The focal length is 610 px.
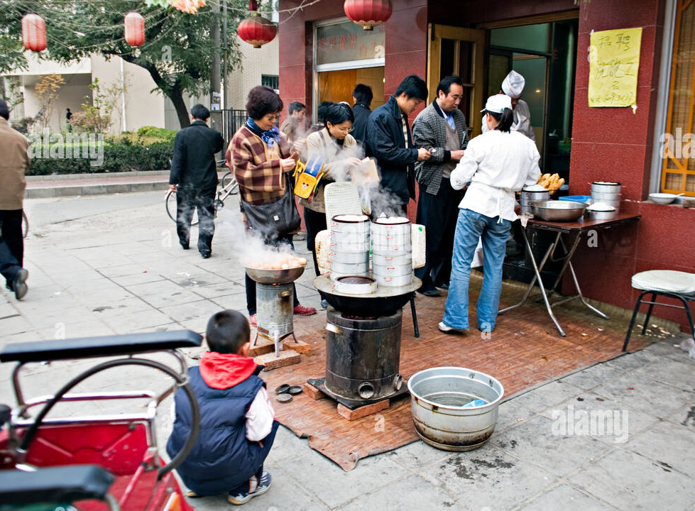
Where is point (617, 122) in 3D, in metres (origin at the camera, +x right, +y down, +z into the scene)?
(2.63, -1.30, 5.82)

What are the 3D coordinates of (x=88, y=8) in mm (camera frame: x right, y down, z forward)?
(-7293, -6960, 17759)

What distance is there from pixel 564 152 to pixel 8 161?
330 inches

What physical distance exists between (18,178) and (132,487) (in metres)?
5.71

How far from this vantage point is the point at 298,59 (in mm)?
10234

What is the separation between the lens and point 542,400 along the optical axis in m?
4.22

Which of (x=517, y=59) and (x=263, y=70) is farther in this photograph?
(x=263, y=70)

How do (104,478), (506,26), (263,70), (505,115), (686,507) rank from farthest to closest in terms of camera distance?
(263,70), (506,26), (505,115), (686,507), (104,478)

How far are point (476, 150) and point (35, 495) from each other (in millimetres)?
4501

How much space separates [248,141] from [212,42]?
11.1m

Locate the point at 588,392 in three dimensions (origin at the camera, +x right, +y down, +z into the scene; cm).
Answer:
(177, 100, 432)

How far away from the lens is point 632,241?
5.78m

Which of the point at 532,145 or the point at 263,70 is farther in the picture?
the point at 263,70

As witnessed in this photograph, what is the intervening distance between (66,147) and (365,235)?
1652 centimetres

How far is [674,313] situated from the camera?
5517mm

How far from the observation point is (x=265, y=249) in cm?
533

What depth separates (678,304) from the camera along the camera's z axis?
5514 millimetres

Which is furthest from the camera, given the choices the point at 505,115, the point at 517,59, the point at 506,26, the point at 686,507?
the point at 517,59

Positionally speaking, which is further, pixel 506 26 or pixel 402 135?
pixel 506 26

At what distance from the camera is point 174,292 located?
6.94 meters

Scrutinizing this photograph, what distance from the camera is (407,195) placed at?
20.7 feet

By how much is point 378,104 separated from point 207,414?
7.23m

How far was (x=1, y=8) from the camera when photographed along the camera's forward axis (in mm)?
13226
